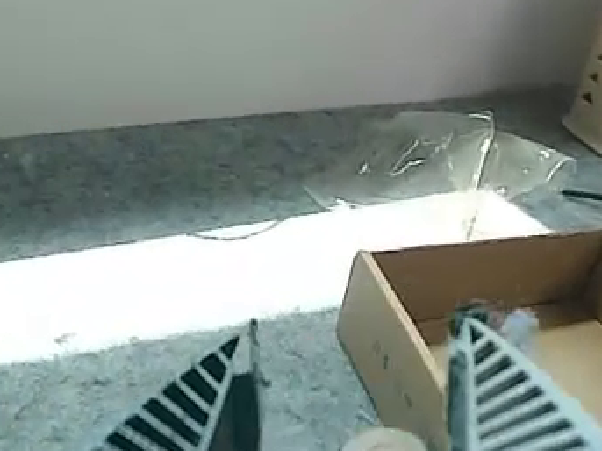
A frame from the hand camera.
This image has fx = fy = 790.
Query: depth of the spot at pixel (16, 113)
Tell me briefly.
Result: 18.6 inches.
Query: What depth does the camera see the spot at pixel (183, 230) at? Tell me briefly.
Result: 16.9 inches, roughly.
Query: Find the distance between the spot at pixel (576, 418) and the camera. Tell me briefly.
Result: 3.9 inches or so.
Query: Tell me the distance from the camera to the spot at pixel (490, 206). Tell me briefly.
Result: 19.7 inches.
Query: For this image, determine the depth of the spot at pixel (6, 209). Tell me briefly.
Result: Somewhere near 16.5 inches.
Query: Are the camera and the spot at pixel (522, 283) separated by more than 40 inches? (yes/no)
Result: No.
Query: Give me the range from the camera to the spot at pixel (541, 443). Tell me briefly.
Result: I'd say 3.8 inches.
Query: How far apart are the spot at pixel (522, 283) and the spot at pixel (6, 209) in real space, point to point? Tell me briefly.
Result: That's roughly 10.7 inches.
